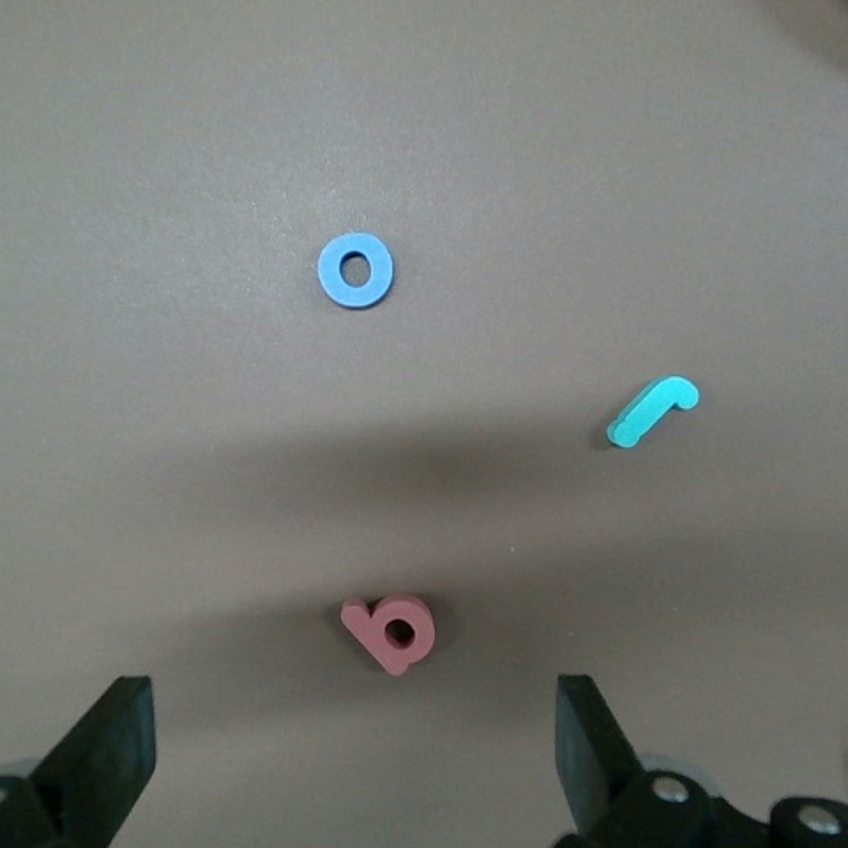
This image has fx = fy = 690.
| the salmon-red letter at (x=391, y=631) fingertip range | 8.6cm |
